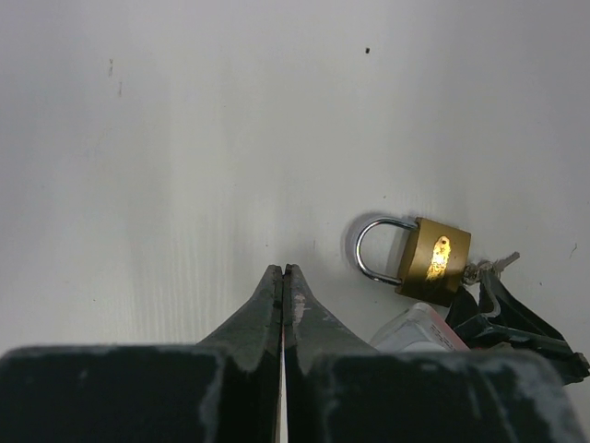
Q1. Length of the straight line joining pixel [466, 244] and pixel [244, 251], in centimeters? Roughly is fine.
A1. Around 19 centimeters

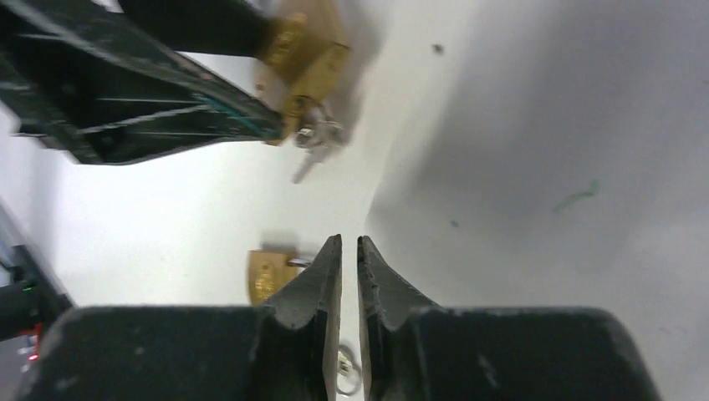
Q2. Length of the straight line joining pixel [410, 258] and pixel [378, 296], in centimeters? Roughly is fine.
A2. Around 9 centimeters

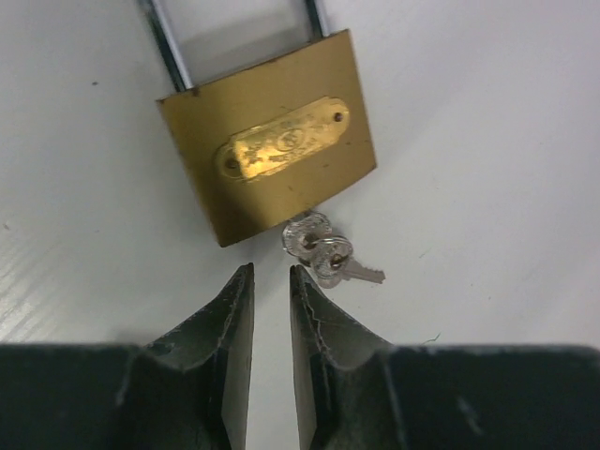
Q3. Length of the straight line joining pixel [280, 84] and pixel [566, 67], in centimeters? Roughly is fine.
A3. Around 17 centimeters

